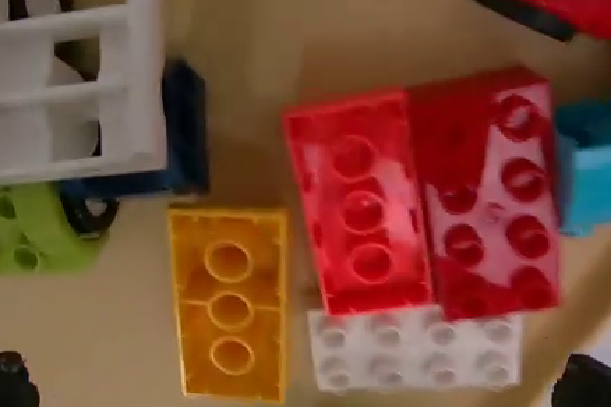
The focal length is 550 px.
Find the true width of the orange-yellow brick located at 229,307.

0.033 meters, roughly.

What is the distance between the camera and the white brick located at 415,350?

It's roughly 0.172 meters from the lens.

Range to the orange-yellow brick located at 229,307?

About 0.161 meters.

